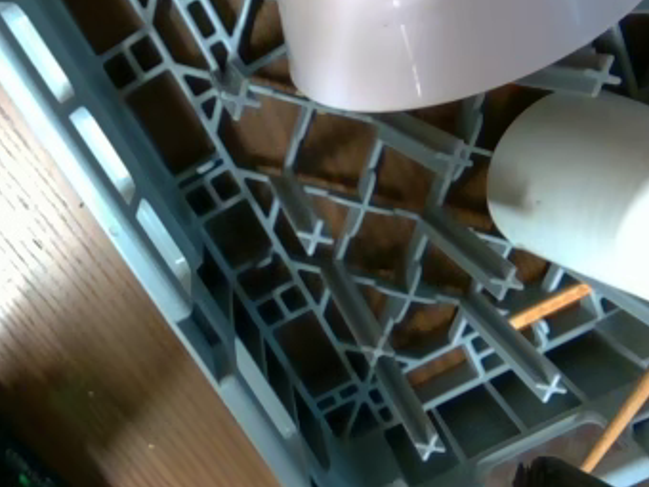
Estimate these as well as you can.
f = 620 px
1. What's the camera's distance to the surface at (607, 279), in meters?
0.247 meters
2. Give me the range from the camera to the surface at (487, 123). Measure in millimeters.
302 millimeters
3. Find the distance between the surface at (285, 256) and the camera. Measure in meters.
0.300 meters
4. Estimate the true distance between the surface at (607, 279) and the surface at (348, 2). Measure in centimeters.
14.3 centimeters
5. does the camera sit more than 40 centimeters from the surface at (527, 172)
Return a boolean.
false
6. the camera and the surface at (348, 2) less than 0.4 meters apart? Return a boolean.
true
